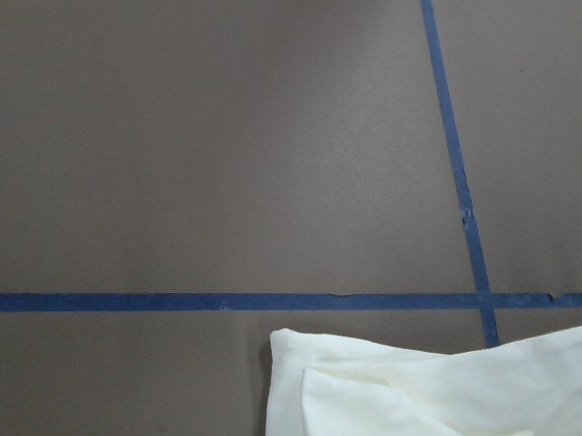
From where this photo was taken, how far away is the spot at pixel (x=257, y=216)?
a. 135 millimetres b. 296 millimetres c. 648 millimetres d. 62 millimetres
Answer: b. 296 millimetres
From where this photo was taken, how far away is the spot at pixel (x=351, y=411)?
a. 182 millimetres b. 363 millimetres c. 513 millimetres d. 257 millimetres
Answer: d. 257 millimetres
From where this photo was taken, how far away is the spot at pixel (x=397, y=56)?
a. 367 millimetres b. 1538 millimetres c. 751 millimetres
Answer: a. 367 millimetres
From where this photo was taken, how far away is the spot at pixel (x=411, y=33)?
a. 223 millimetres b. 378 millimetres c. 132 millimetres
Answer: b. 378 millimetres
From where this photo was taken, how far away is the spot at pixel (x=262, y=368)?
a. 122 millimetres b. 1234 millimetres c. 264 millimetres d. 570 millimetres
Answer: c. 264 millimetres
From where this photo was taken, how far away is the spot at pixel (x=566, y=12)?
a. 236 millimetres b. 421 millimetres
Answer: b. 421 millimetres
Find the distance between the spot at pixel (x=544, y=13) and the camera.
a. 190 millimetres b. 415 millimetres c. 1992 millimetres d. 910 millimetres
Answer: b. 415 millimetres
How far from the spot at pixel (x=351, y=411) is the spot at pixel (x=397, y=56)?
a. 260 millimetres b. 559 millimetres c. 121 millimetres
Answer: a. 260 millimetres
